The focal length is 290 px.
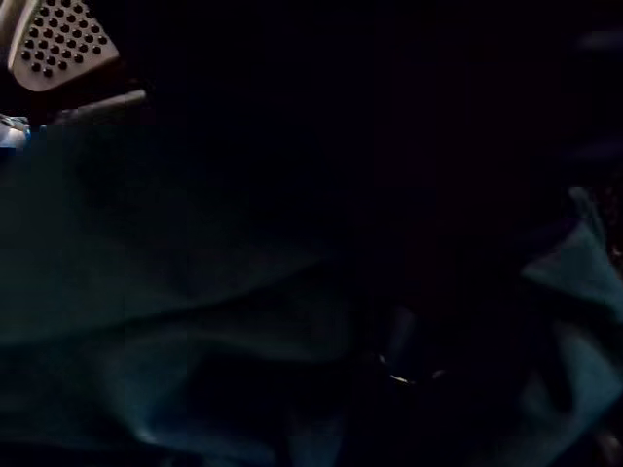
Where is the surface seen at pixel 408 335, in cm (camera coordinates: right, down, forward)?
(3.3, 3.4, 10.8)

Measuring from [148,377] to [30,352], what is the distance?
0.117 ft

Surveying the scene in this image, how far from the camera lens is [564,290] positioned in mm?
97

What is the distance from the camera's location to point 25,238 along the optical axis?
3.40 inches

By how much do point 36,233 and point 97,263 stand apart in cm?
1.9

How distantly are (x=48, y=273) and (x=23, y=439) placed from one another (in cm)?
5.5

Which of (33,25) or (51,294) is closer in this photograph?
(51,294)

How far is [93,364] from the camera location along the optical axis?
8.9 cm

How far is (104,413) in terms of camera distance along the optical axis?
0.300ft

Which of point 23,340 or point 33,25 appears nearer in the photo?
point 23,340

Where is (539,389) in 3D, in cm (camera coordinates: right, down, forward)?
(7.7, 5.1, 10.2)

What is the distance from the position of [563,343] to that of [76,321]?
0.155 m

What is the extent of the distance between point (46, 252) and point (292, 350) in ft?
0.261

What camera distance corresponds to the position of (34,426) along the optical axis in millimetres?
92

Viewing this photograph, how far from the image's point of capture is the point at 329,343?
0.328 feet

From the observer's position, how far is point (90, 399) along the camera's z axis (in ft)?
0.301

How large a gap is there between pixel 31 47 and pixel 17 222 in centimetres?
26.7

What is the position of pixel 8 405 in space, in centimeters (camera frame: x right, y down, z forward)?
(-9.6, 5.1, 8.9)

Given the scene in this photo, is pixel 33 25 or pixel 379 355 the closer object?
pixel 379 355

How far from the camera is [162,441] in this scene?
90 millimetres

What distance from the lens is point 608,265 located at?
0.098m
